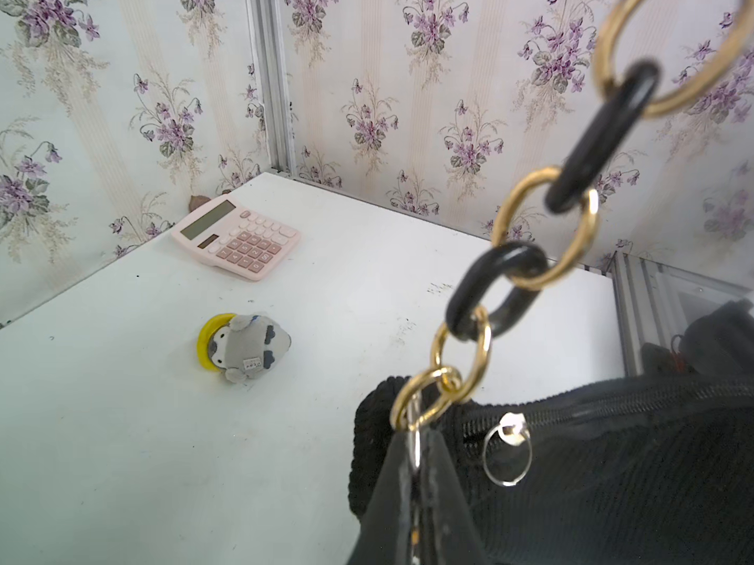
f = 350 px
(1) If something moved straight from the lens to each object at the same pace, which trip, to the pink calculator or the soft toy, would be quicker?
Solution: The soft toy.
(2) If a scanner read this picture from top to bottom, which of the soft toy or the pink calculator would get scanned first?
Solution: The pink calculator.
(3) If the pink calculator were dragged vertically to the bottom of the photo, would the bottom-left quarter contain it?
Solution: Yes.
